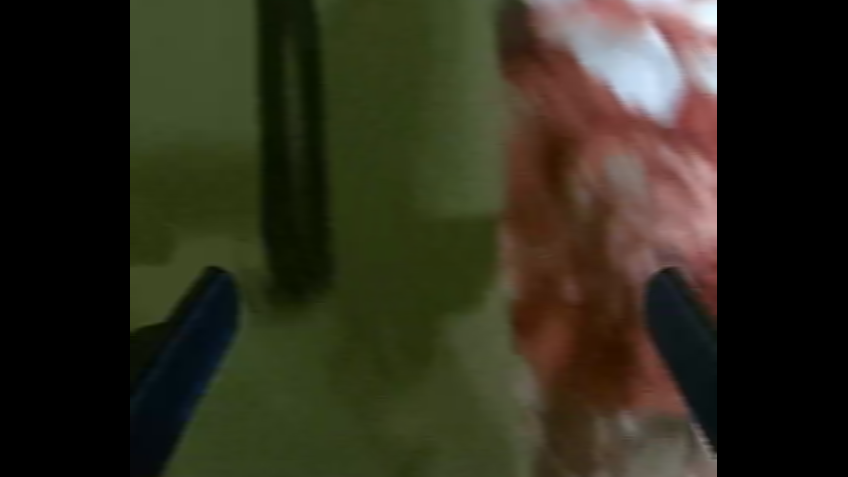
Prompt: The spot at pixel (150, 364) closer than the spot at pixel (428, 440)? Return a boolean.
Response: True

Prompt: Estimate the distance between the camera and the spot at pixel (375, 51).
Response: 157 millimetres.

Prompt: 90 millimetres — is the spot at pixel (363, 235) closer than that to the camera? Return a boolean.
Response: False

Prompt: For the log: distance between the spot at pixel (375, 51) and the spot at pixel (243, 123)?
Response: 49 millimetres.

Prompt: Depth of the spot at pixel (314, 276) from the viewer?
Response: 152 millimetres.

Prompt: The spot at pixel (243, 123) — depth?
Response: 151 millimetres.

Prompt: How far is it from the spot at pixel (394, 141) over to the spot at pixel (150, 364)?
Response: 102 millimetres.

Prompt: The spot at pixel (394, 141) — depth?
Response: 157 millimetres.

